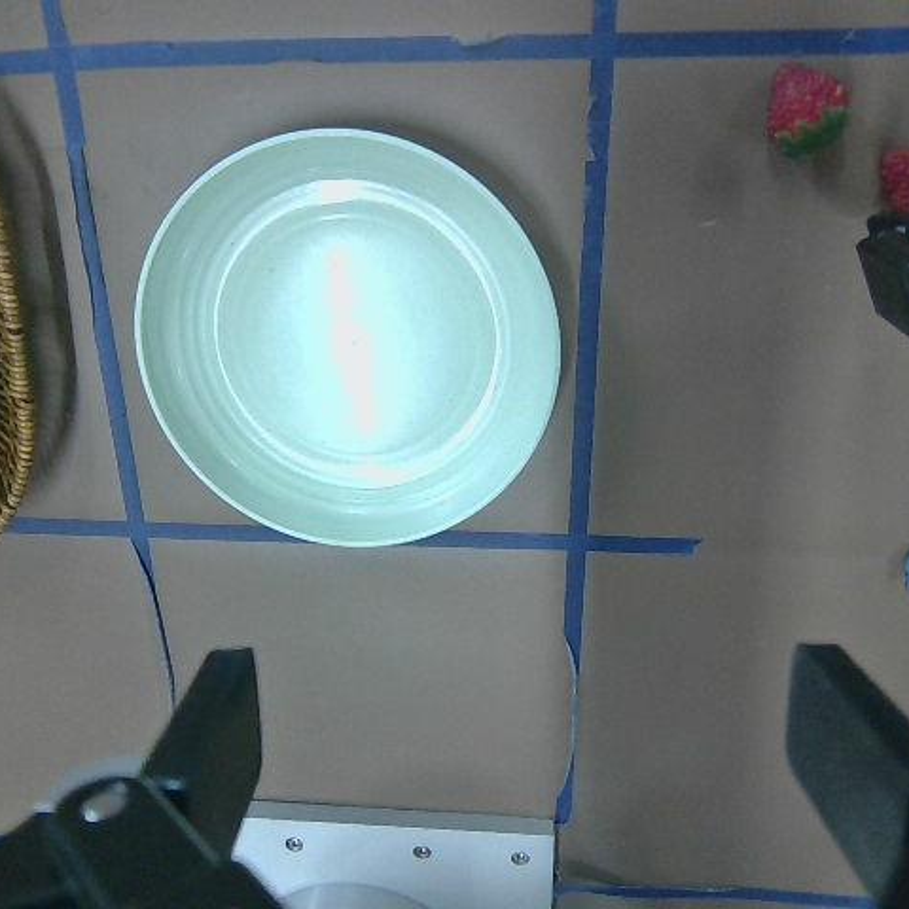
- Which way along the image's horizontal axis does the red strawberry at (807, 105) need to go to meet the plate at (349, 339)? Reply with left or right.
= left
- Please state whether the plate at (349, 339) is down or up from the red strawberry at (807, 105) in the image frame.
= down
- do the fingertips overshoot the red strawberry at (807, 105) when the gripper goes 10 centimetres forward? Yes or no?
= No
